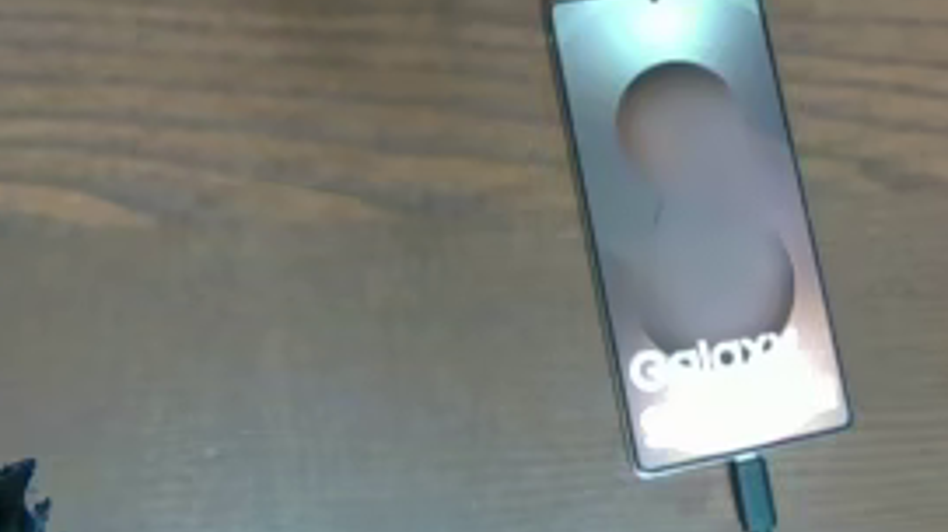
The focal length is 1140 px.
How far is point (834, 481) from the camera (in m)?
0.39
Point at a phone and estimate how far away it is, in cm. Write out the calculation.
Location: (666, 68)
Opposite edges: (585, 235), (801, 189)
Apparent size = √((801 - 585)² + (235 - 189)²) = 221 px
Actual size ≈ 7.6 cm
Distance = focal length × actual size / apparent size = 1140 × 7.6 / 221 = 39.2 cm
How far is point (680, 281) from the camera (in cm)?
38.0
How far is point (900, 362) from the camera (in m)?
0.40
